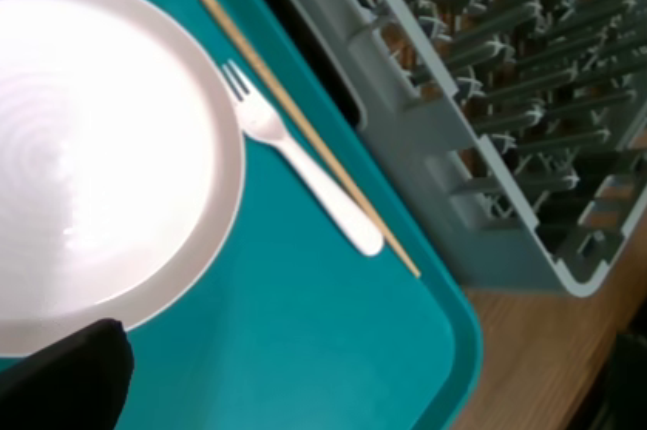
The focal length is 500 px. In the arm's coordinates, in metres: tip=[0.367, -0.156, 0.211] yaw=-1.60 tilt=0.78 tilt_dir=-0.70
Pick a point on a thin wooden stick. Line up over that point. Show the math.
Thin wooden stick: at (220, 14)
Where the gripper would land: (165, 272)
Gap right in the image ≈ 0.022 m
Gap up in the image ≈ 0.152 m
Image right, in the arm's axes = (cos(yaw), sin(yaw)) = (cos(-1.60), sin(-1.60)) = (-0.029, -1.000)
Image up, in the arm's axes = (-sin(yaw), cos(yaw)) = (1.000, -0.029)
Move = gap right · image right + gap up · image up = 0.022 · (-0.029, -1.000) + 0.152 · (1.000, -0.029) = (0.151, -0.026) m
Goal = tip + move = (0.367, -0.156) + (0.151, -0.026) = (0.518, -0.182) m
Length of the move = √(0.151² + (-0.026)²) = 0.153 m
Already lined up (within 0.02 m)? 0.153 ≥ 0.02, so no
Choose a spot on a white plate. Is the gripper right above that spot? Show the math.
White plate: at (62, 165)
Where the gripper would land: (165, 272)
Gap right in the image ≈ -0.052 m
Gap up in the image ≈ 0.054 m
Image right, in the arm's axes = (cos(yaw), sin(yaw)) = (cos(-1.60), sin(-1.60)) = (-0.029, -1.000)
Image up, in the arm's axes = (-sin(yaw), cos(yaw)) = (1.000, -0.029)
Move = gap right · image right + gap up · image up = -0.052 · (-0.029, -1.000) + 0.054 · (1.000, -0.029) = (0.056, 0.050) m
Goal = tip + move = (0.367, -0.156) + (0.056, 0.050) = (0.423, -0.106) m
Length of the move = √(0.056² + 0.050²) = 0.075 m
Lined up (within 0.02 m)? 0.075 ≥ 0.02, so no
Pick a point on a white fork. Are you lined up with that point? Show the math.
White fork: at (261, 120)
Where the gripper would land: (165, 272)
Gap right in the image ≈ 0.050 m
Gap up in the image ≈ 0.090 m
Image right, in the arm's axes = (cos(yaw), sin(yaw)) = (cos(-1.60), sin(-1.60)) = (-0.029, -1.000)
Image up, in the arm's axes = (-sin(yaw), cos(yaw)) = (1.000, -0.029)
Move = gap right · image right + gap up · image up = 0.050 · (-0.029, -1.000) + 0.090 · (1.000, -0.029) = (0.089, -0.053) m
Goal = tip + move = (0.367, -0.156) + (0.089, -0.053) = (0.456, -0.209) m
Length of the move = √(0.089² + (-0.053)²) = 0.104 m
Lined up (within 0.02 m)? 0.104 ≥ 0.02, so no
